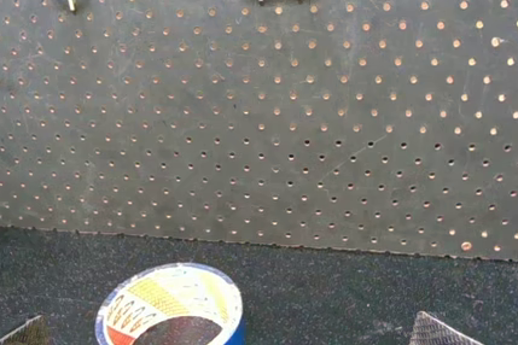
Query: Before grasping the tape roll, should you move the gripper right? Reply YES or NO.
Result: NO
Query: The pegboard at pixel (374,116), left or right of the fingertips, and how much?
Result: right: 0.110 metres
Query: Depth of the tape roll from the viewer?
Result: approx. 0.303 metres
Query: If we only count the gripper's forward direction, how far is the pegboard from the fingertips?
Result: approx. 0.235 metres
